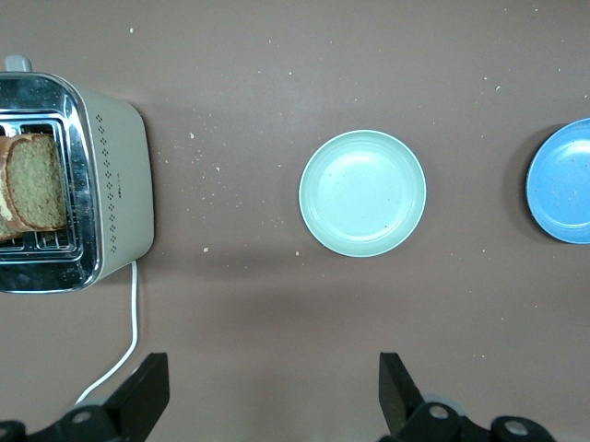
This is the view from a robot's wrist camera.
- If the camera pans steadily, which direction, left or right, keeps the brown crust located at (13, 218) in view the longest?
= left
- In pixel coordinates where y counts downward from the top row, which of the brown crust or the toaster has the larger y value?
= the brown crust
- If the gripper must move toward the brown crust, should it shift left or right in this view?
= left
